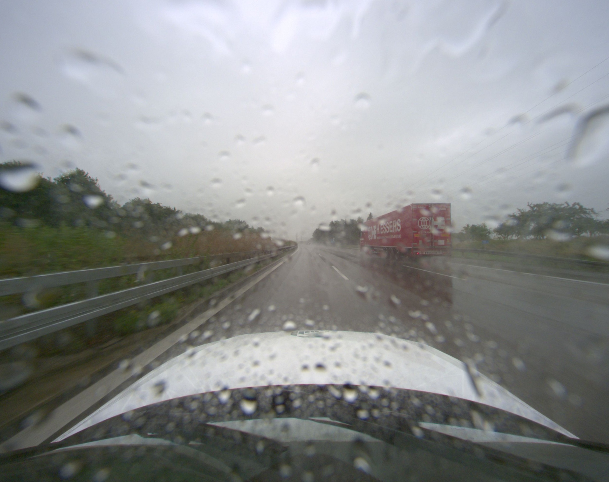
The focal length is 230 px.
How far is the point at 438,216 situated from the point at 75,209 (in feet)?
138

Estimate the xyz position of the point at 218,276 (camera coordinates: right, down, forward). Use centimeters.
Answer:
(-322, 130, 882)

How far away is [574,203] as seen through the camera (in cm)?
3007

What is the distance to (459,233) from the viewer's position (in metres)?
14.4

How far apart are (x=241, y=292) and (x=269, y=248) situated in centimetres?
1562

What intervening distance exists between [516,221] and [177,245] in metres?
42.3

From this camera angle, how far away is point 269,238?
25.1 m

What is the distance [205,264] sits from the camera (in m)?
8.21

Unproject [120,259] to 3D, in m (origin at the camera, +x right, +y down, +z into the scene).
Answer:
(-4.78, 0.47, 6.12)

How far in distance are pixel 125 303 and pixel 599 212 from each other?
46590mm

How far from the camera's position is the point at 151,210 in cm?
4453

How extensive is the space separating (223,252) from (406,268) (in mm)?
10914

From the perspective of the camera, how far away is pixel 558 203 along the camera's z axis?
30.9m

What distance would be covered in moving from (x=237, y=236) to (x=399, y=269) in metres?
10.2

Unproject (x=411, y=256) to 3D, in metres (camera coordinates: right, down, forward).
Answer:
(7.30, 1.03, 15.86)

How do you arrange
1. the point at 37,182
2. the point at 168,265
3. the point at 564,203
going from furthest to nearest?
the point at 564,203, the point at 37,182, the point at 168,265

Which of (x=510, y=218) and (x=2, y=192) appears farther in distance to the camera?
(x=510, y=218)

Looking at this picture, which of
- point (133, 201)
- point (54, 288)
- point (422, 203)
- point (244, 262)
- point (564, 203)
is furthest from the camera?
point (133, 201)

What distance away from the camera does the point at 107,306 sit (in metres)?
3.87

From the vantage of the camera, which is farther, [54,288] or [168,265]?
[168,265]

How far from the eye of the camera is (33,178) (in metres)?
25.7

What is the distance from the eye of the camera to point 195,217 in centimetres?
6219

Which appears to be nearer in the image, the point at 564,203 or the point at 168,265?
the point at 168,265
